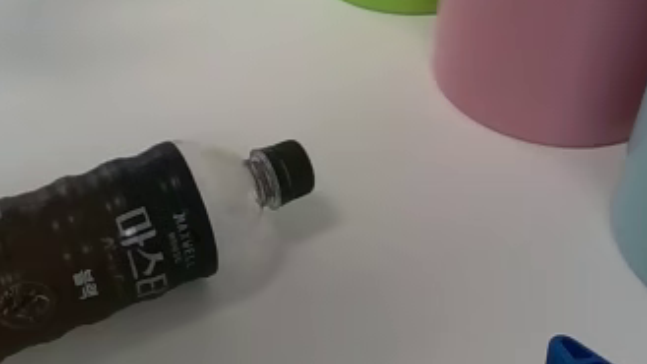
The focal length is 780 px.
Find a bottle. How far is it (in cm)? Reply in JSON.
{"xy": [6, 276], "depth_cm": 32.3}
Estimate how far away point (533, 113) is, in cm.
44.0
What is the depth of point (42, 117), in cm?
49.6
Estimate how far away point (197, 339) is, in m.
0.364
